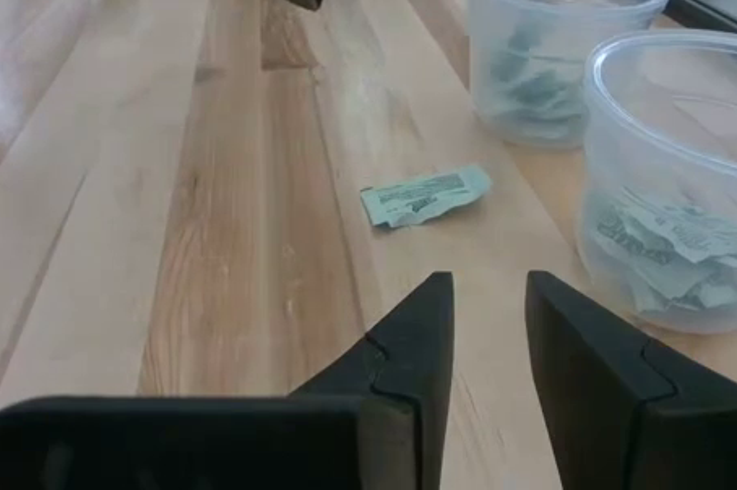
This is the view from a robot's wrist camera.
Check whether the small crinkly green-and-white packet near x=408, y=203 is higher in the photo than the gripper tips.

Yes

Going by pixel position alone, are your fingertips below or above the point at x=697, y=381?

Above

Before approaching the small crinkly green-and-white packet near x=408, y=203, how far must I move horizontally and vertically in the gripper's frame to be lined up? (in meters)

0.026 meters left, 0.037 meters down

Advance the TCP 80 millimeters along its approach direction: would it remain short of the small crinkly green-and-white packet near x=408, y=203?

Yes

